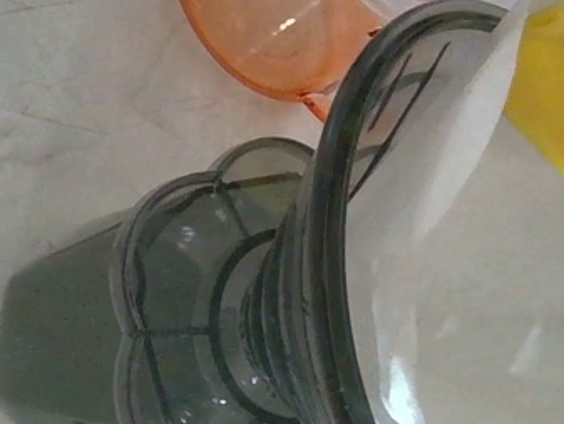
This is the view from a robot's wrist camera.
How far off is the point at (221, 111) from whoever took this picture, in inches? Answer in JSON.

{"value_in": 11.5}

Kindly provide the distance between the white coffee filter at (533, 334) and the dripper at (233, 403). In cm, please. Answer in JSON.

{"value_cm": 6.8}

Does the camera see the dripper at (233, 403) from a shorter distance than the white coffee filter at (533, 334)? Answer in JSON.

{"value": false}

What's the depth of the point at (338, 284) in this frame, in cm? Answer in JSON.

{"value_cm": 8.1}

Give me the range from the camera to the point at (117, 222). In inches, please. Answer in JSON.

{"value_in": 9.9}

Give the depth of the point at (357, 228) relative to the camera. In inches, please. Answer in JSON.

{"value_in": 3.5}

